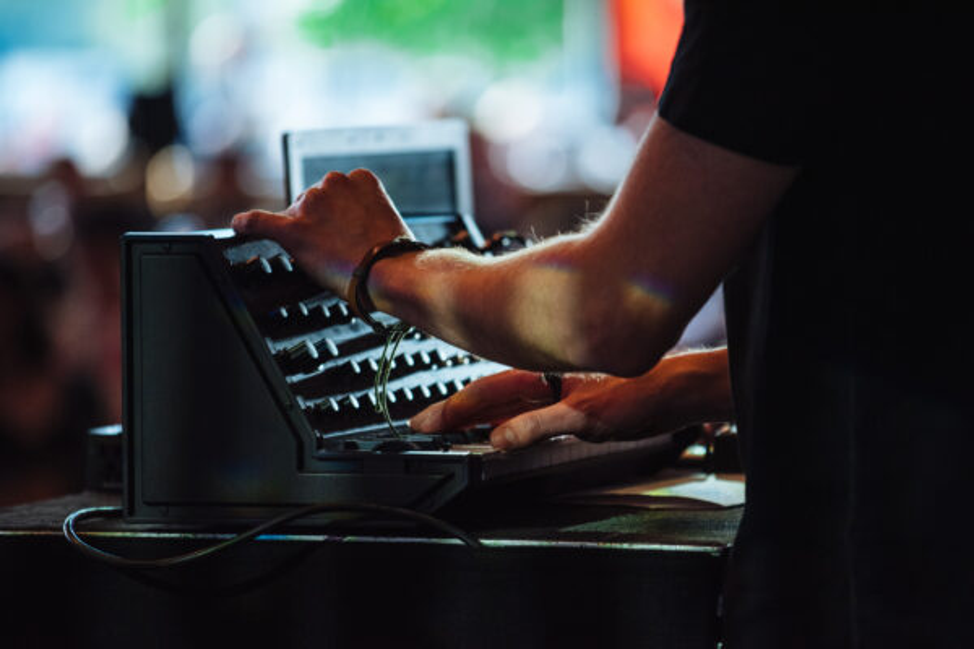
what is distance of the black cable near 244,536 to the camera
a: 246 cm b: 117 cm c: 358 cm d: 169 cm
d: 169 cm
